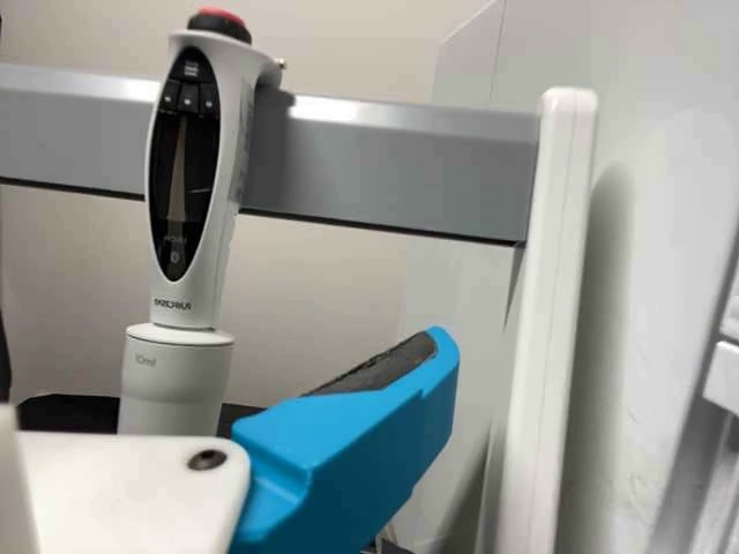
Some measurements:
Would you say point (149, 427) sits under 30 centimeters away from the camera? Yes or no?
yes
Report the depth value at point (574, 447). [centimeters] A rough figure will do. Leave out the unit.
22
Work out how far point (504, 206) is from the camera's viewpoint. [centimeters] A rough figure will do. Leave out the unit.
19
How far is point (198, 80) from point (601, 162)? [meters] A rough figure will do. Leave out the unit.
0.17
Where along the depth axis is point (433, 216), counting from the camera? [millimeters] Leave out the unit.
193
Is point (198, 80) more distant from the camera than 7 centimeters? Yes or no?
yes
